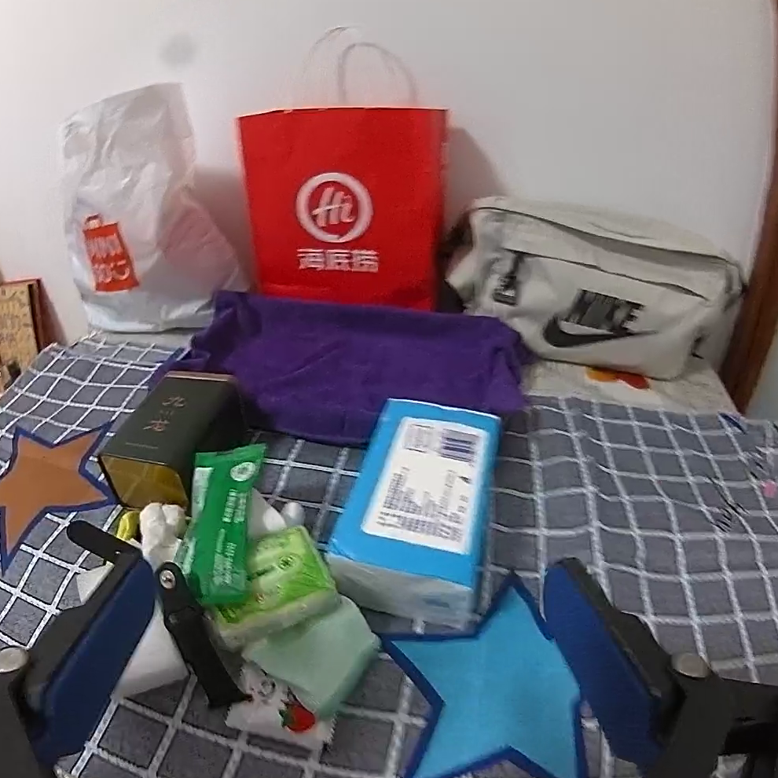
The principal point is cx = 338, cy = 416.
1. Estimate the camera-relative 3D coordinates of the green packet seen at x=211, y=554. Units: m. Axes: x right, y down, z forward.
[-0.083, 0.078, 0.275]
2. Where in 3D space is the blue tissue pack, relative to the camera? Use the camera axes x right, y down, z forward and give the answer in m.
[0.034, 0.066, 0.280]
